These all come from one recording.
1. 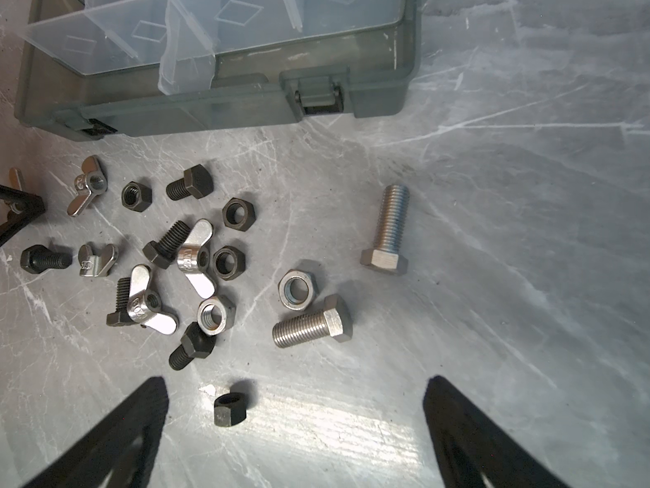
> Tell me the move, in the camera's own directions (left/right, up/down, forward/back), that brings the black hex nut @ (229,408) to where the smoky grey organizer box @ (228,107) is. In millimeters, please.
Left by 2 mm, up by 180 mm and forward by 3 mm
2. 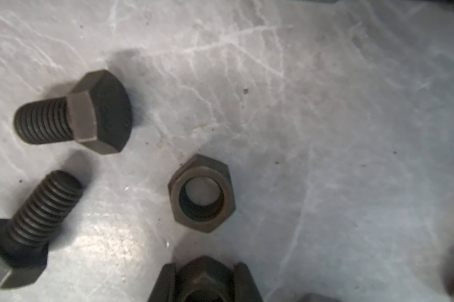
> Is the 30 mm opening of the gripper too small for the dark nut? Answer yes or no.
No
